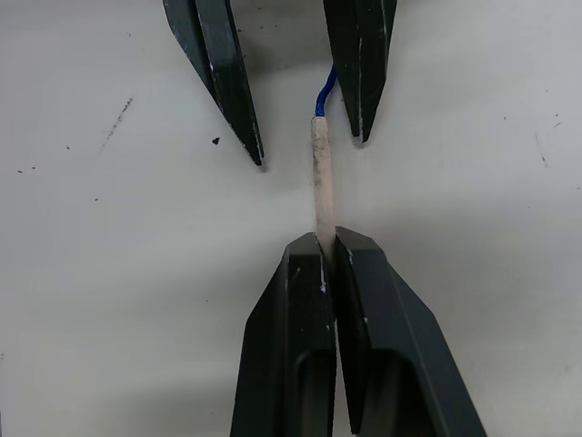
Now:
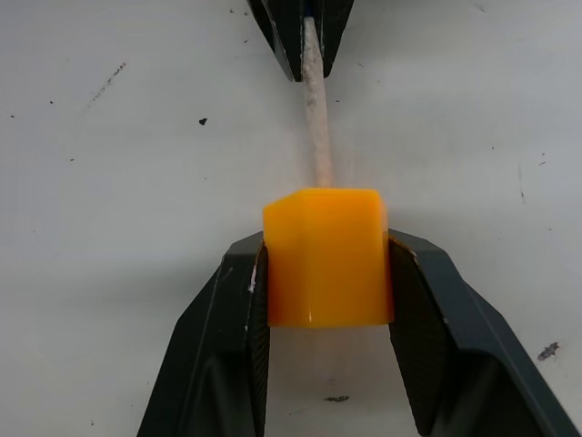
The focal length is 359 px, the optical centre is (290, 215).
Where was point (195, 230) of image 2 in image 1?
[226, 248]
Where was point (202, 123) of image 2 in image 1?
[215, 143]
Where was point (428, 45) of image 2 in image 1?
[421, 30]
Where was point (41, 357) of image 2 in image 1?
[96, 397]
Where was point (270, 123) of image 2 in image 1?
[281, 132]
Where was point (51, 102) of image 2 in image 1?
[67, 148]
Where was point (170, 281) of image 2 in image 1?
[210, 302]
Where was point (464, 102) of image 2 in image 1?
[467, 79]
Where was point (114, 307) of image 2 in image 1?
[159, 336]
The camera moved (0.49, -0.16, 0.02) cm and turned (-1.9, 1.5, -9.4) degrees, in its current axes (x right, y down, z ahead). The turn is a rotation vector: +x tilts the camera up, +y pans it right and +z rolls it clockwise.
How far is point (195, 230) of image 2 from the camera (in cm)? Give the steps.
Match in image 1: (226, 248)
Lens distortion: small
With the camera's turn undone = (226, 248) rotated by (1.9, -1.5, 9.4) degrees = (213, 225)
Parallax in x = 213 - 195 = 18 px
Pixels from centre = 213 - 290 = -77 px
Depth = (focal length * move right - pixels from centre * move ahead) / parallax = (359 * 0.49 - (-77) * 0.02) / 18 = (175.91 - (-1.54)) / 18 = 177.45 / 18 = 9.9 cm
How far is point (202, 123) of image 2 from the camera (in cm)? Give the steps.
Match in image 1: (215, 143)
Lens distortion: small
With the camera's turn undone = (215, 143) rotated by (1.9, -1.5, 9.4) degrees = (219, 118)
Parallax in x = 219 - 202 = 17 px
Pixels from centre = 219 - 290 = -71 px
Depth = (focal length * move right - pixels from centre * move ahead) / parallax = (359 * 0.49 - (-71) * 0.02) / 17 = (175.91 - (-1.42)) / 17 = 177.33 / 17 = 10.4 cm
